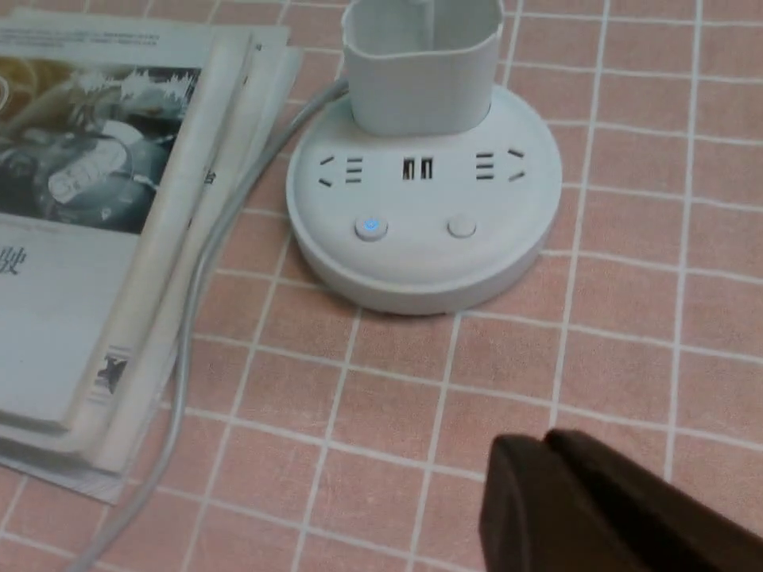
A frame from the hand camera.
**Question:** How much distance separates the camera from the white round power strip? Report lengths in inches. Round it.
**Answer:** 14

